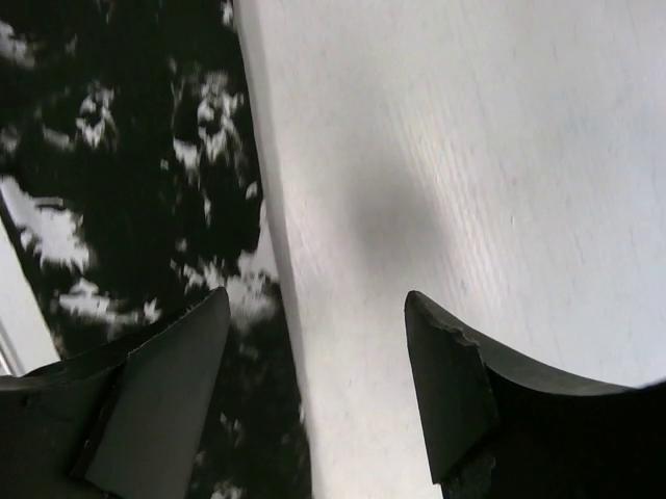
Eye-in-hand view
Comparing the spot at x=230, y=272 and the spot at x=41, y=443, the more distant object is the spot at x=230, y=272.
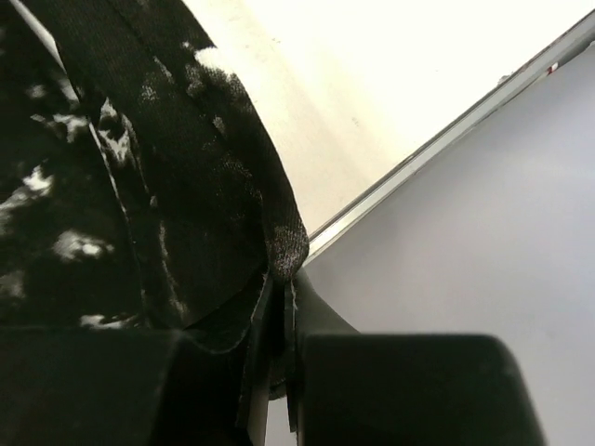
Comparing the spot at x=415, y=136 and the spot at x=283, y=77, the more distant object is the spot at x=415, y=136.
